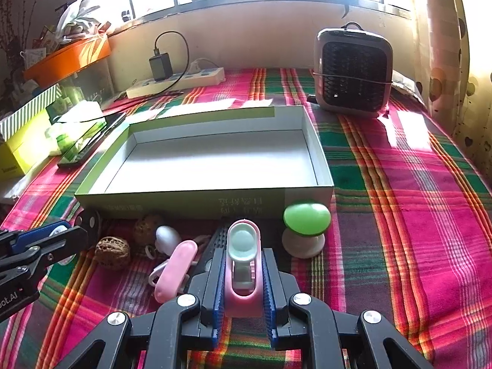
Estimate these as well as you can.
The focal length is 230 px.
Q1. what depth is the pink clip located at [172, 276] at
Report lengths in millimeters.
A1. 139

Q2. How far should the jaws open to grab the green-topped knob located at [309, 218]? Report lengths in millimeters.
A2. 33

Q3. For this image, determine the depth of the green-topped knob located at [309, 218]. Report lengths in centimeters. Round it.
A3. 15

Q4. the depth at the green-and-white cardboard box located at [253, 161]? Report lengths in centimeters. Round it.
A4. 25

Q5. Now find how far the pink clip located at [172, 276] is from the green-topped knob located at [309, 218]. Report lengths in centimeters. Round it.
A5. 10

